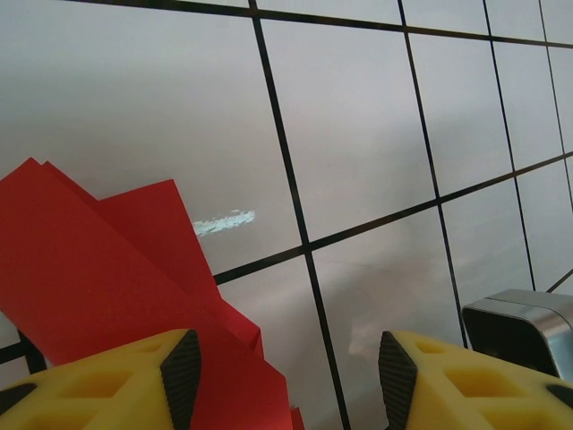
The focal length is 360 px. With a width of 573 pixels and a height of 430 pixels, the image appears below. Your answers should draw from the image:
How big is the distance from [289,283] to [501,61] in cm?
24.4

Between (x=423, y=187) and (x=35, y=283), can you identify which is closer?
(x=35, y=283)

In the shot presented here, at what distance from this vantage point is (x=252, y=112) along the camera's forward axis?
14.2 centimetres

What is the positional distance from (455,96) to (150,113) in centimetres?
19.1

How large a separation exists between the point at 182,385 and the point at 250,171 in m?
0.081

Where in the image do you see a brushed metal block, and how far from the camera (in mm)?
(518, 328), 118 mm

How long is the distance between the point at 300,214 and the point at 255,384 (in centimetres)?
6.9

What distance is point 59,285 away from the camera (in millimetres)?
91

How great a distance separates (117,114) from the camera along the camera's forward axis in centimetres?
11.4

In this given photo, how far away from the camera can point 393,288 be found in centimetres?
18.1

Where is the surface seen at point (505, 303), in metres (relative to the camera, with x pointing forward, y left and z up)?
(0.135, -0.085, -0.033)

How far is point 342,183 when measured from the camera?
0.166 m

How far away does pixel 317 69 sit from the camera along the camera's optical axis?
162 mm

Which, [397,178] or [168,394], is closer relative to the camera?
[168,394]

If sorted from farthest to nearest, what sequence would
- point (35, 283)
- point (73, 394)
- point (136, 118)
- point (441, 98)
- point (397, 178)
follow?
point (441, 98) > point (397, 178) > point (136, 118) > point (35, 283) > point (73, 394)

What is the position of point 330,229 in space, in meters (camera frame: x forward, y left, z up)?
(0.161, -0.021, -0.006)

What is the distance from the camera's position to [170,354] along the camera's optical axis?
3.01 inches

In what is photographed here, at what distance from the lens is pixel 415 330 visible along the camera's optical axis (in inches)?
7.46
